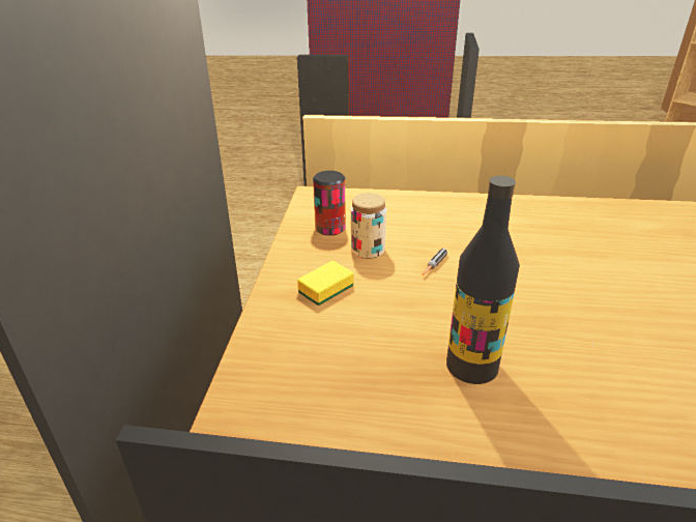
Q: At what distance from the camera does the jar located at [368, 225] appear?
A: 1017mm.
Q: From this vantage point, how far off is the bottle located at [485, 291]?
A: 701mm.
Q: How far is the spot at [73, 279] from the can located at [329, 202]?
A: 510mm.
